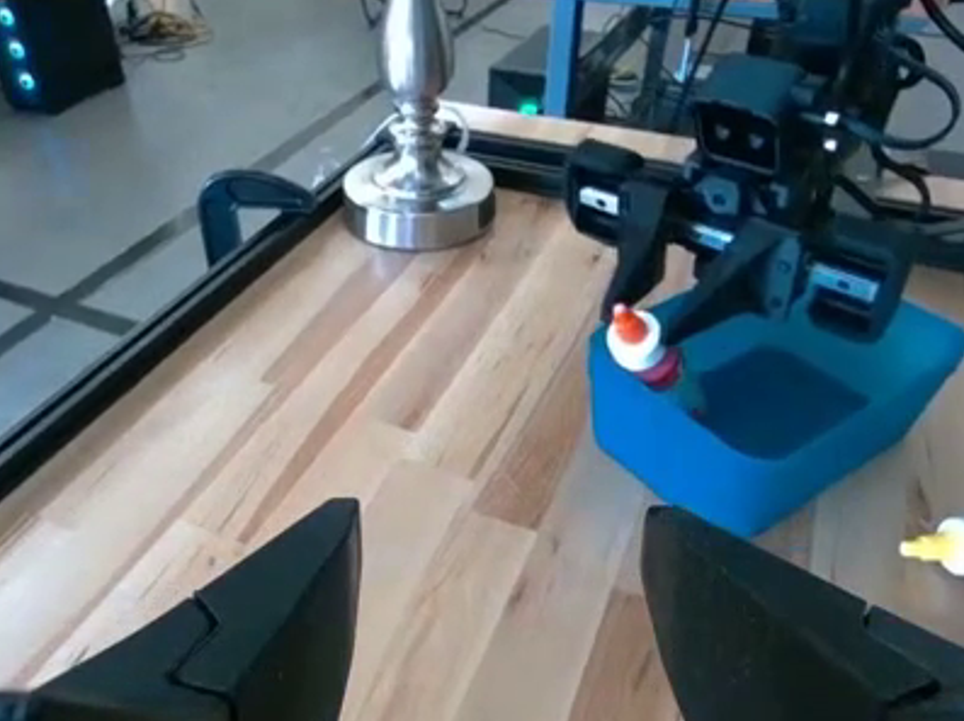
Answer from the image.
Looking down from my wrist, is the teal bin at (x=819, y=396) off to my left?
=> No
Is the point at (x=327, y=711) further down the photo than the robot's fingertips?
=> Yes.
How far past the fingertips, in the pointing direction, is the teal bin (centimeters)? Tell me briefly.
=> Around 37.3 cm forward.
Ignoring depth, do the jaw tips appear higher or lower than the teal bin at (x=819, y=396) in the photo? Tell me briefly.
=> The jaw tips are lower in the photo.
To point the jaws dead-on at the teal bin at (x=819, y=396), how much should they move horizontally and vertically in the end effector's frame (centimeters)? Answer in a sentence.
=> The gripper should go 22.6 cm right and 10.9 cm down.
